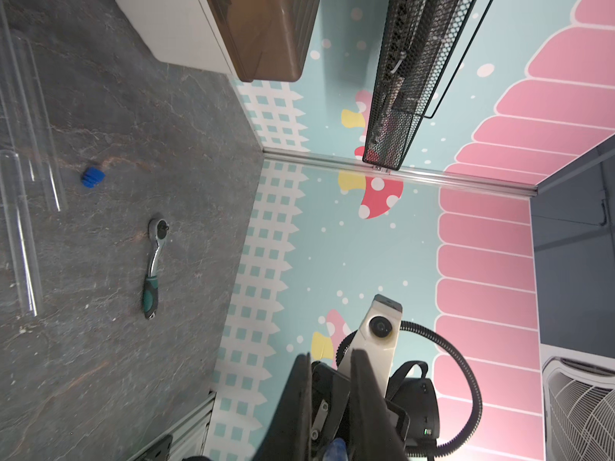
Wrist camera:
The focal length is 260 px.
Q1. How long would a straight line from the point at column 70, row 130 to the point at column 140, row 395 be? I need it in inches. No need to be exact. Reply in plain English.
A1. The vector from the point at column 70, row 130 to the point at column 140, row 395 has a length of 16 inches.

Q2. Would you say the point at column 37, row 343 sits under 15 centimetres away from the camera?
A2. no

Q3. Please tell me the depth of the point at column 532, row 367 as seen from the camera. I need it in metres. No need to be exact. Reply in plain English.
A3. The distance between the lens and the point at column 532, row 367 is 0.71 metres.

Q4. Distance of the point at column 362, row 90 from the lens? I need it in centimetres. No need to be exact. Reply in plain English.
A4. The range from the camera to the point at column 362, row 90 is 60 centimetres.

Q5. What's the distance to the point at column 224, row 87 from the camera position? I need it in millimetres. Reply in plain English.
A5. The z-distance from the camera to the point at column 224, row 87 is 581 millimetres.

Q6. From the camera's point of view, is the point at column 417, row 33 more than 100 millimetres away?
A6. yes

